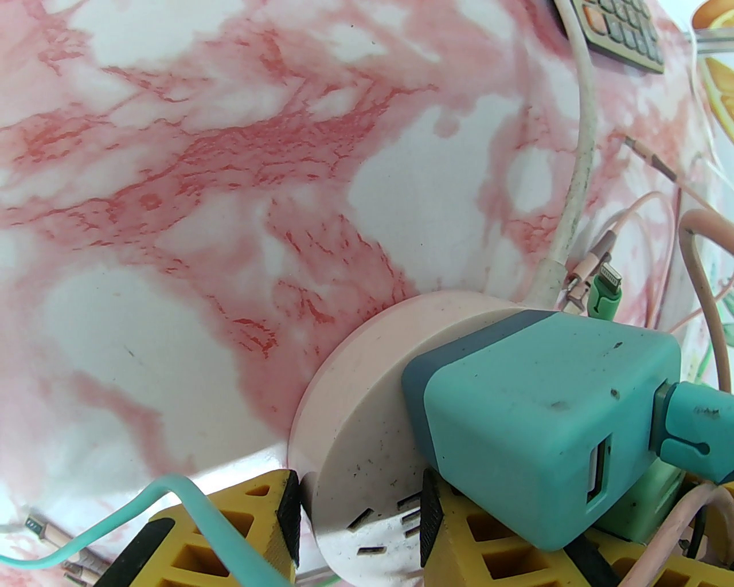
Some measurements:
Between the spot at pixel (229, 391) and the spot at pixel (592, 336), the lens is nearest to the spot at pixel (592, 336).
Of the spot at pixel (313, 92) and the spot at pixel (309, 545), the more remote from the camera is the spot at pixel (309, 545).
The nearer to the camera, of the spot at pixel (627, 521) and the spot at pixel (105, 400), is the spot at pixel (627, 521).
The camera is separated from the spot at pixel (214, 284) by 9.1 cm.
